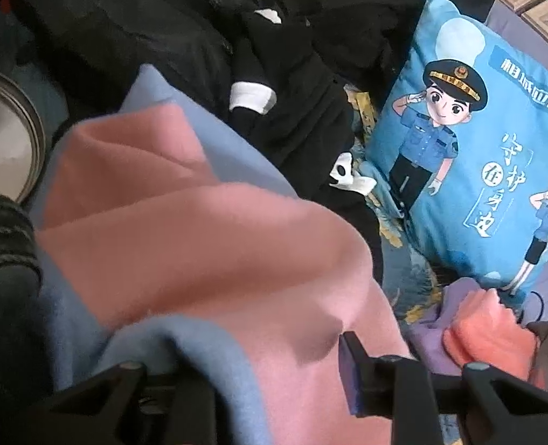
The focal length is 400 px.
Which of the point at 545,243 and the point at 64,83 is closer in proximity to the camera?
the point at 64,83

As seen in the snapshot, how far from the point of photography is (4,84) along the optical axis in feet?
0.837

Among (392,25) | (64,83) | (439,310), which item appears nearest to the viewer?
(64,83)

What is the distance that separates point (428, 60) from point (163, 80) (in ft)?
1.350

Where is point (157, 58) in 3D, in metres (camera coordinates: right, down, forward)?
(-0.104, -0.143, 0.319)

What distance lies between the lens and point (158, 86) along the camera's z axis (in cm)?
28.8

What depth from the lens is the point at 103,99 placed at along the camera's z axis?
30.8 centimetres

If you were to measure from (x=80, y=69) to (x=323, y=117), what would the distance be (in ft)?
0.772

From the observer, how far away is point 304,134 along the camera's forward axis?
36.9 cm

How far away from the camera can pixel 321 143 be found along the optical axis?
0.383m

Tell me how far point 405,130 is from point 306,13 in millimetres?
217

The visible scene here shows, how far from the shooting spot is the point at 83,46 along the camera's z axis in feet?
0.947

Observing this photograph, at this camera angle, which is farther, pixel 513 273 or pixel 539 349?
pixel 513 273

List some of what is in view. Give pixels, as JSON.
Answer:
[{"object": "pale blue reverse", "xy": [227, 357]}, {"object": "pink garment", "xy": [192, 240]}]

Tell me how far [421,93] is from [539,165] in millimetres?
214

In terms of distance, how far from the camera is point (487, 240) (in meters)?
0.534

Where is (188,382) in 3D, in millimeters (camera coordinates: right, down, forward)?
(-20, 36, 85)

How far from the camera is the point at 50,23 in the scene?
274mm
